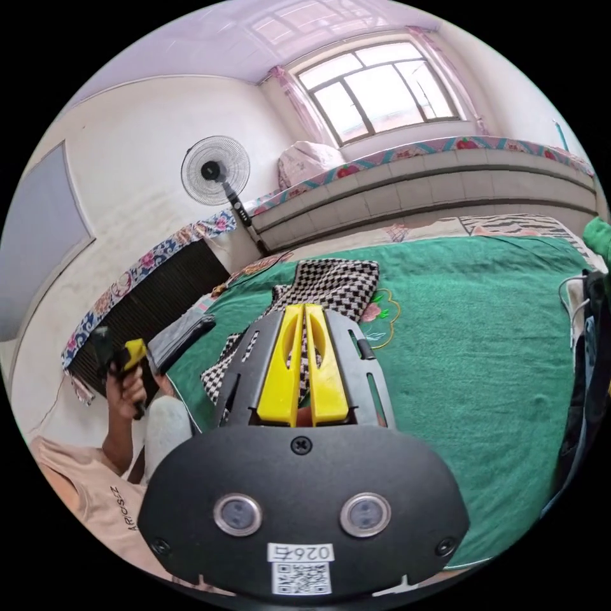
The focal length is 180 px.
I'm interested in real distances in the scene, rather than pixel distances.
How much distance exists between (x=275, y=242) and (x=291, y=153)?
5.559 ft

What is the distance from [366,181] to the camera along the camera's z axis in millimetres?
1157

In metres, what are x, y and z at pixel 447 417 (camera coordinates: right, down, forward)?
(0.222, 0.170, 0.203)

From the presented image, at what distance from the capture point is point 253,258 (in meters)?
1.908

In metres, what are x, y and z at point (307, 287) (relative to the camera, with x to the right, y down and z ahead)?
(-0.003, -0.086, 0.672)

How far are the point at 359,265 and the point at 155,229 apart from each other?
5.664ft

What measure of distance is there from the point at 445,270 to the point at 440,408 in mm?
419

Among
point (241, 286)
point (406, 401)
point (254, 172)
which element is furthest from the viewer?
point (254, 172)

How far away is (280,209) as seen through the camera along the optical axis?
5.306 ft

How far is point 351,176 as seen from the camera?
1.174m

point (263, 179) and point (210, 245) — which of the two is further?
point (263, 179)

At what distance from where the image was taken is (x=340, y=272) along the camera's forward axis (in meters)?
0.582

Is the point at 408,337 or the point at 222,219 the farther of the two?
the point at 222,219

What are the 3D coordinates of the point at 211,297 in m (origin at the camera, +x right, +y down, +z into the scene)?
(-0.781, -0.103, 1.330)

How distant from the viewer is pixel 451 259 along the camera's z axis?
1.493ft

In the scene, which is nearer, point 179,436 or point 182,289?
point 179,436

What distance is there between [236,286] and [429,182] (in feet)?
5.433

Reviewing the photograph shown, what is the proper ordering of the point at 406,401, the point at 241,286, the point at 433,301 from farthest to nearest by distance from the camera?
the point at 241,286 → the point at 433,301 → the point at 406,401

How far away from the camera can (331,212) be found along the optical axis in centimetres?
146.4

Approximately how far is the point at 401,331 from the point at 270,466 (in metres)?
0.407

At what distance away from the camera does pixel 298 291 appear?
690 mm

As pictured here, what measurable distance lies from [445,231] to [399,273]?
0.391m

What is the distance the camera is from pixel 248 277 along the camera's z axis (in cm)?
125.2
